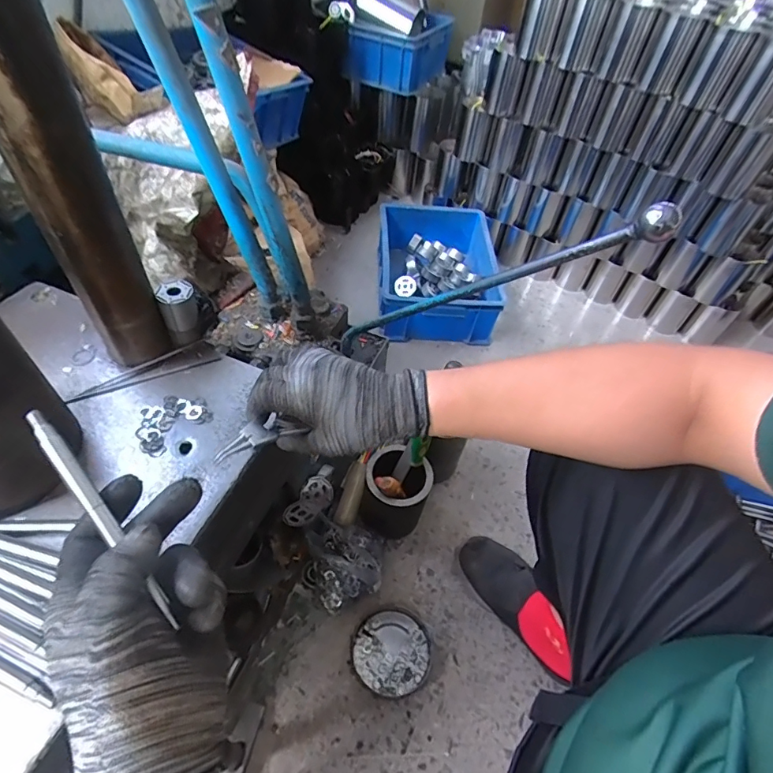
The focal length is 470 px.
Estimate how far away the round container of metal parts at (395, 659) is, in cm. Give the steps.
Edge pixels: (390, 608), (390, 699)
True span ≈ 14.5 cm
Span in pixels = 699 − 608 = 91 px
Distance from the camera = focal length × true span / span in pixels = 470 × 14.5 / 91 = 74.9 cm
